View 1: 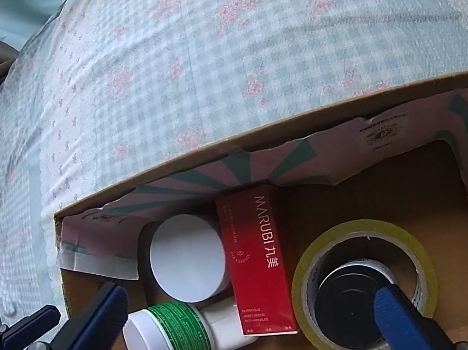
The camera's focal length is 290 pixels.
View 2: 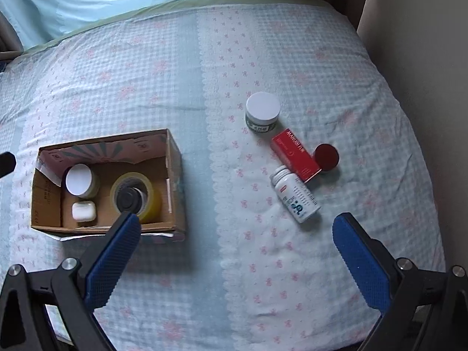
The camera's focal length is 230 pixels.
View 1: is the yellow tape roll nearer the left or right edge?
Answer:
right
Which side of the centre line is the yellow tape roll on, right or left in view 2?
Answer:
left
